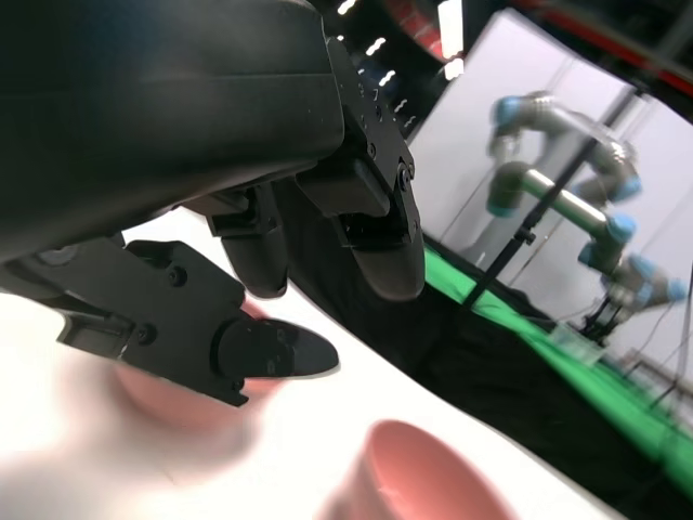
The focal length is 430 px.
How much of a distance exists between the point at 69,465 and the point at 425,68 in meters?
4.141

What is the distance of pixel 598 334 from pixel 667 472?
1.606 ft

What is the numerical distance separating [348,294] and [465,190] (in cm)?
123.0

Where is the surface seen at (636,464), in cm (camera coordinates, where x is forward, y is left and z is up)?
(82.6, -55.2, -39.7)

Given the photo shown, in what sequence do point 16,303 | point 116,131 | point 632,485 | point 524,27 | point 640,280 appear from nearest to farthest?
point 116,131 < point 16,303 < point 632,485 < point 640,280 < point 524,27

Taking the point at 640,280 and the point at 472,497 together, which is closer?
the point at 472,497

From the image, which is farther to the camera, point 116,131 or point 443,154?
point 443,154

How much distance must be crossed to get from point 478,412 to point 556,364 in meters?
0.184

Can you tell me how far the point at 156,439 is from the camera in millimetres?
236

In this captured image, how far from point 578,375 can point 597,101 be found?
153.6cm

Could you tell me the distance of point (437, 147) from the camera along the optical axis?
77.70 inches

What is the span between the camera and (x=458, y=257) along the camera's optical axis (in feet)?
4.331

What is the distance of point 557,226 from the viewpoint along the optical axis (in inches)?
62.96

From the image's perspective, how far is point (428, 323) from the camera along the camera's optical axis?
0.898 metres

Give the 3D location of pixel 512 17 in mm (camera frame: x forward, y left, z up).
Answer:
(1944, -733, 1108)

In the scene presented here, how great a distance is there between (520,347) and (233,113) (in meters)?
0.900

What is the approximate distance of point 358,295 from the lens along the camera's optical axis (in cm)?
92.3

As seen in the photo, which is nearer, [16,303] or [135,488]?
[135,488]

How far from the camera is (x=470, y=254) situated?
1944 millimetres

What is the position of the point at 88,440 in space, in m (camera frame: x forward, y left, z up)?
(0.210, 0.131, -0.089)

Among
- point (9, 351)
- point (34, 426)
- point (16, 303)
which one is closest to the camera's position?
point (34, 426)

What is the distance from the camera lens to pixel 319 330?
53.4 cm

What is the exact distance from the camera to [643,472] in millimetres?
823
